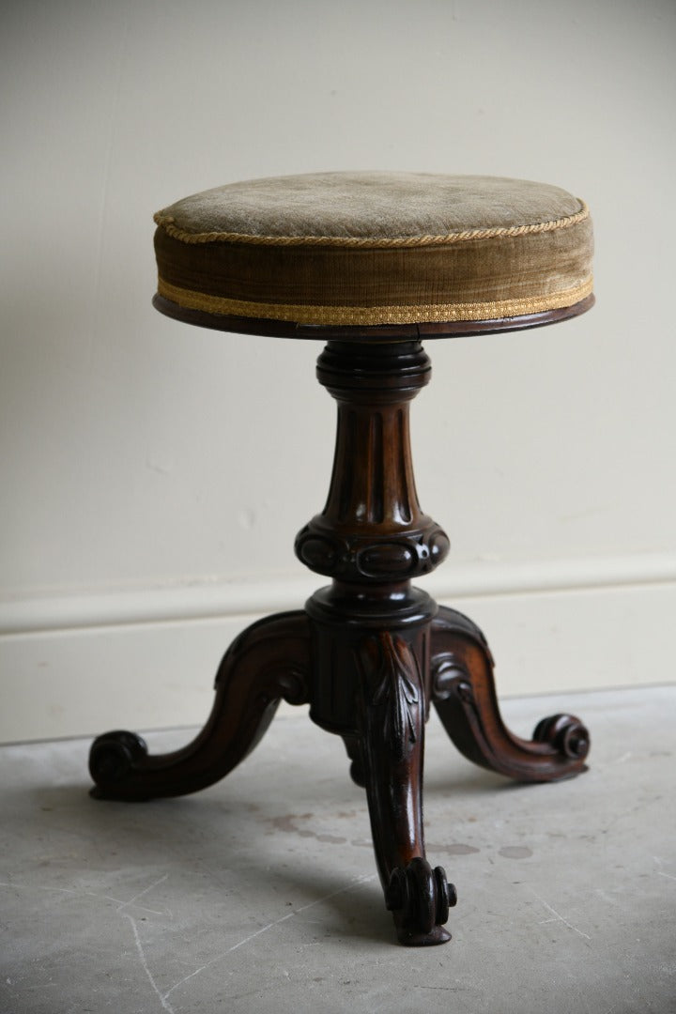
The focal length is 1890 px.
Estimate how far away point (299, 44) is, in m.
1.719
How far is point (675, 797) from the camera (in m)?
1.674
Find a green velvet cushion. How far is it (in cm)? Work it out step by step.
Pixel: (374, 249)
Endpoints: (158, 252), (590, 249)
Apparent size = sqrt((590 - 158)^2 + (252 - 249)^2) = 432 px
Real size: about 31.0 cm
Distance from the camera = focal length * real size / apparent size = 1890 * 31.0 / 432 = 135.6 cm
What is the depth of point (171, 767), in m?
1.640
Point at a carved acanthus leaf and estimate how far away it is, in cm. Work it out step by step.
Pixel: (396, 693)
Endpoints: (391, 634), (404, 759)
Apparent size = sqrt((404 - 391)^2 + (759 - 634)^2) = 126 px
Real size: about 9.9 cm
Distance from the camera = focal length * real size / apparent size = 1890 * 9.9 / 126 = 148.5 cm
